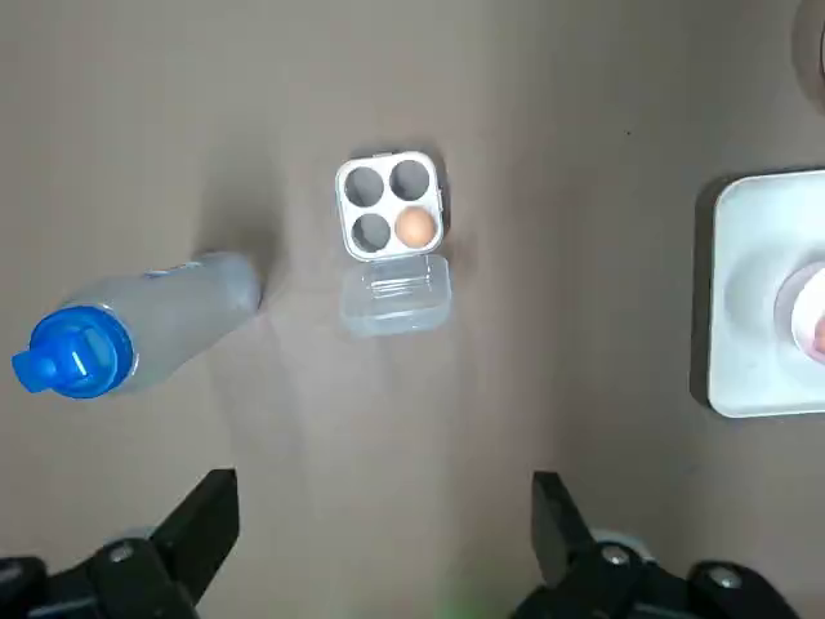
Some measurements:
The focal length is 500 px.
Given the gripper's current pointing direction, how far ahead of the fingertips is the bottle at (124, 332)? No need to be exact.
18 centimetres
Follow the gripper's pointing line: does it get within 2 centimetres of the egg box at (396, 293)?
no
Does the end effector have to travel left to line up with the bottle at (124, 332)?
yes
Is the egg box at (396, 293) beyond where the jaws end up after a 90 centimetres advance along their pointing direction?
no
